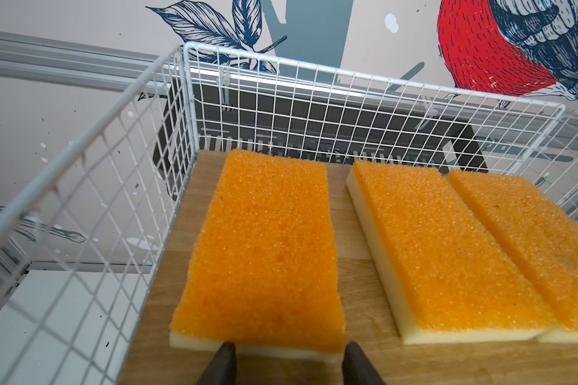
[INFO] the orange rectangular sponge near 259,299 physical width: 65 mm
